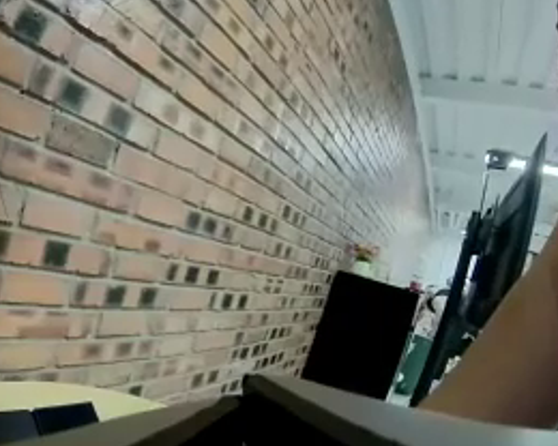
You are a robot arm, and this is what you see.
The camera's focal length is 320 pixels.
1. Does the point at column 486, row 97 or the point at column 514, row 22 sit farther from the camera? Answer in a sentence.
I'd go with the point at column 486, row 97.
2. What's the z-distance of the point at column 297, row 179 from the camera? Answer in a sentence.
It's about 1.08m away.
3. Along the viewing direction, how far away is the point at column 318, row 292? Answer in a sentence.
I'd say 1.54m.
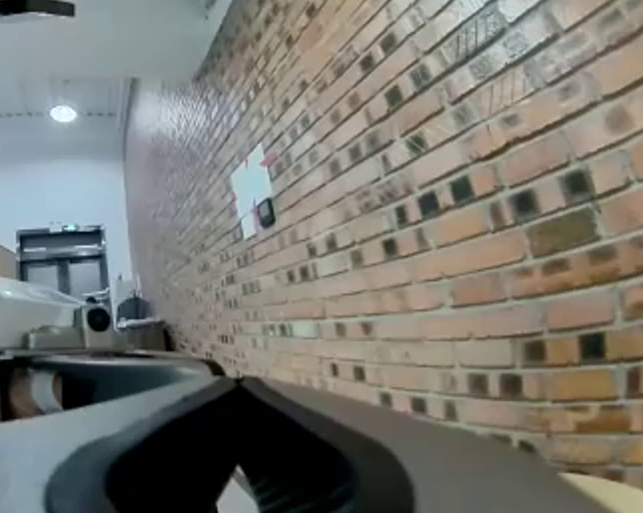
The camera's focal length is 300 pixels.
4. Does the point at column 416, row 284 or the point at column 482, row 50 sit farther from the camera? Answer in a sentence.
I'd go with the point at column 416, row 284.
5. What's the z-distance of the point at column 178, row 312 from the camera? Answer in a sentence.
It's about 2.29m away.
6. Along the viewing direction, how far away is the point at column 156, row 242? Answer in a sentence.
I'd say 2.73m.
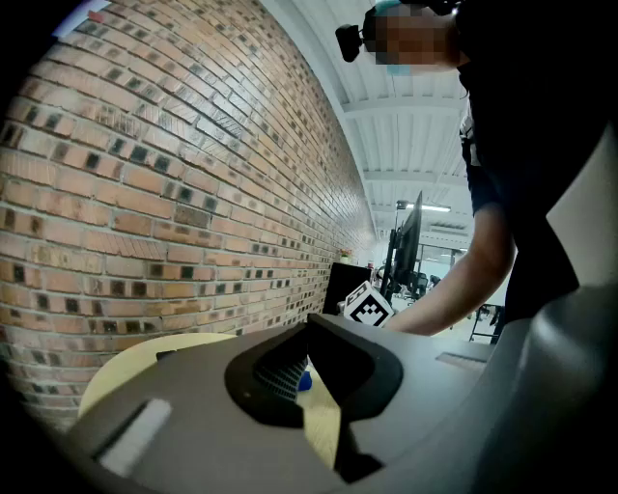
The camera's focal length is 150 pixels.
7. Does the point at column 321, row 270 or the point at column 201, row 162 sit farther from the camera? Answer in a sentence.
I'd go with the point at column 321, row 270.
8. What's the z-distance of the point at column 224, row 156 from the camera? Answer in a sentence.
It's about 0.45m away.
9. Along the viewing direction, how far away is the point at column 285, row 159? Answer in a sentence.
I'd say 0.73m.
